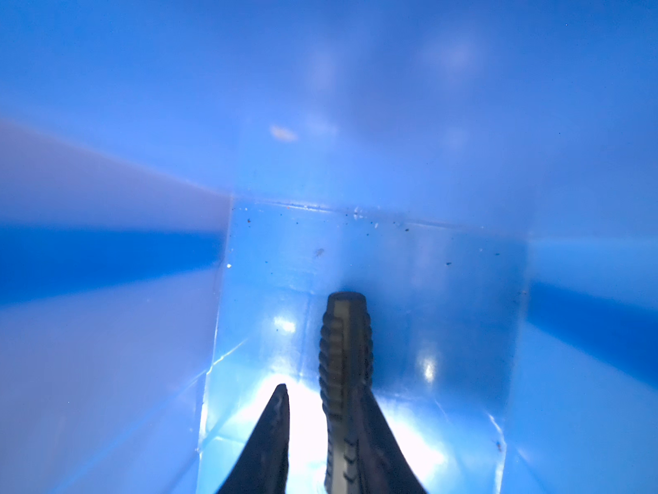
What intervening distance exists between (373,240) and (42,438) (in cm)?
10.7

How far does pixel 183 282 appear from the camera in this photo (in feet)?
0.330

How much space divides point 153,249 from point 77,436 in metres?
0.047

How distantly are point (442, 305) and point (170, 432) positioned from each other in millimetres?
116

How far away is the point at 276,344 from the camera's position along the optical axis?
0.124 m

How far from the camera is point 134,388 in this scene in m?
0.085

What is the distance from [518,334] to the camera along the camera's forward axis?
111 millimetres

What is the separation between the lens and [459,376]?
0.376 feet

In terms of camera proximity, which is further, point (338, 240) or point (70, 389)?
point (338, 240)

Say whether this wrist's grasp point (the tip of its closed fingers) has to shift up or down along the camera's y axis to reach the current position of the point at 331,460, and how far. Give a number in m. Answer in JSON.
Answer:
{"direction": "down", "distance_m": 0.024}

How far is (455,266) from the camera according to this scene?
113 millimetres

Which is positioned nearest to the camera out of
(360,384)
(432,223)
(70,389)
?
(70,389)

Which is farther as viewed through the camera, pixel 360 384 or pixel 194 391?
pixel 194 391

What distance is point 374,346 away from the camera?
0.388 feet

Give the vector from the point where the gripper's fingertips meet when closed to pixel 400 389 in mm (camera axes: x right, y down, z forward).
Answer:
(33, 7, 22)

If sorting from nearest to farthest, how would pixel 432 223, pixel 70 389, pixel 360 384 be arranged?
pixel 70 389 → pixel 360 384 → pixel 432 223

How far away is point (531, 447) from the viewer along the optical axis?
0.098 meters

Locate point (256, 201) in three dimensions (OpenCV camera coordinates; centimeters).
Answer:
(-3.2, -1.9, 12.1)

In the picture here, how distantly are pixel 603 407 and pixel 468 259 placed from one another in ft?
0.175

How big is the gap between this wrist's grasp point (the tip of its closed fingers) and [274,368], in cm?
3.6

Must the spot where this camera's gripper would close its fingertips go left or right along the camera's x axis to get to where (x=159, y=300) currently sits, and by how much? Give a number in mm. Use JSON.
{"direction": "left", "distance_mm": 52}

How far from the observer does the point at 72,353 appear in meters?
0.064

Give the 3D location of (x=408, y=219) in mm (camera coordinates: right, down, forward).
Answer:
(32, -11, 113)

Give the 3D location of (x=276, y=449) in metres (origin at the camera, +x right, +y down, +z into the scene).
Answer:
(-0.013, 0.047, 0.069)

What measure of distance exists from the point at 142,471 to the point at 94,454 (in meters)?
0.028

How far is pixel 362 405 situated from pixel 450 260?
63mm
